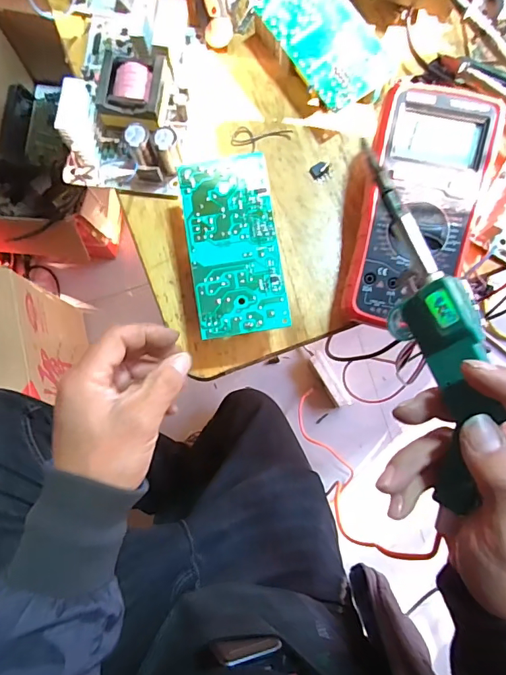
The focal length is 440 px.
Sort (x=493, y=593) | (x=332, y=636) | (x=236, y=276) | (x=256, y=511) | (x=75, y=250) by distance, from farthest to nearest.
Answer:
(x=75, y=250), (x=256, y=511), (x=332, y=636), (x=236, y=276), (x=493, y=593)

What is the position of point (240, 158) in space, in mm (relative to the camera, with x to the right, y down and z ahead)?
(-10, -145, 378)

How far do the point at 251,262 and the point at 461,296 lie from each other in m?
0.169

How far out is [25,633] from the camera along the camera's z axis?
0.770 feet

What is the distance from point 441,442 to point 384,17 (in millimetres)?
402

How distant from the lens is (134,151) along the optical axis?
0.390m

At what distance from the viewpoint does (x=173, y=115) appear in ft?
1.401

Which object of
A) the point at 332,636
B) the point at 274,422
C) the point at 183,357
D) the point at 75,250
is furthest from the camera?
the point at 75,250

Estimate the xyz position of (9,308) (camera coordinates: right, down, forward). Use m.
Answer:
(-0.358, -0.041, 0.661)

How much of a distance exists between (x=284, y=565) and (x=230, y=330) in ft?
0.979

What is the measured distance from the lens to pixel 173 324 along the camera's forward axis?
0.396 metres

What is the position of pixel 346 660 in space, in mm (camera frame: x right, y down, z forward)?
(85, 294, 379)

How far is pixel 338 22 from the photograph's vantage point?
41.1 centimetres

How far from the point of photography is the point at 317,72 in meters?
0.405

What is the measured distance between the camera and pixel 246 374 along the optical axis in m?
0.934

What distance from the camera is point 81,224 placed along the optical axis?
81.4 centimetres

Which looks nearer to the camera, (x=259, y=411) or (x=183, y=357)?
(x=183, y=357)

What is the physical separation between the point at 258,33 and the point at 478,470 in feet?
1.400

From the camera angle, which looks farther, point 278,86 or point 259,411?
point 259,411

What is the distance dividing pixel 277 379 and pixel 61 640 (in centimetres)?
70.2

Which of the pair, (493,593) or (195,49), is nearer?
(493,593)

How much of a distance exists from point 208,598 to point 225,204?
363mm

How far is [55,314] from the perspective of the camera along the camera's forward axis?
818mm
